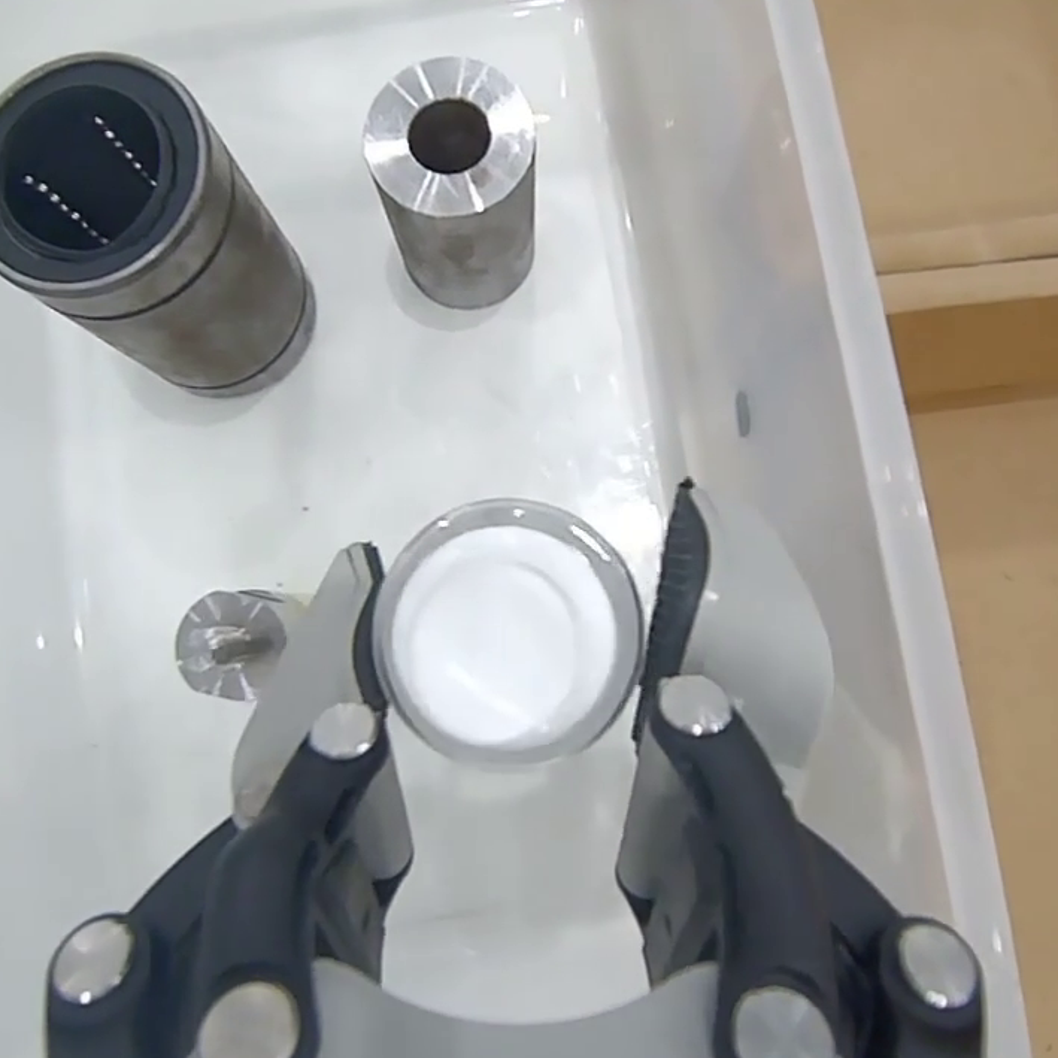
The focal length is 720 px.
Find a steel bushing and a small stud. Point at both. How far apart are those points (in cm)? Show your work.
Steel bushing: at (451, 187), depth ≈ 15.3 cm
Small stud: at (221, 643), depth ≈ 14.6 cm
Gap in the image plane ≈ 10.8 cm
Depth gap = 15.3 - 14.6 = 0.7 cm
Straight-line distance = √(gap in the image plane² + depth gap²) = √(10.8² + 0.7²) = 10.8 cm
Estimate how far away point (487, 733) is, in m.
0.097
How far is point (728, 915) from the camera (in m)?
0.068
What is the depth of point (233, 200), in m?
0.145
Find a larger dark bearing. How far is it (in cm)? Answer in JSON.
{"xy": [142, 227], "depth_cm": 13.3}
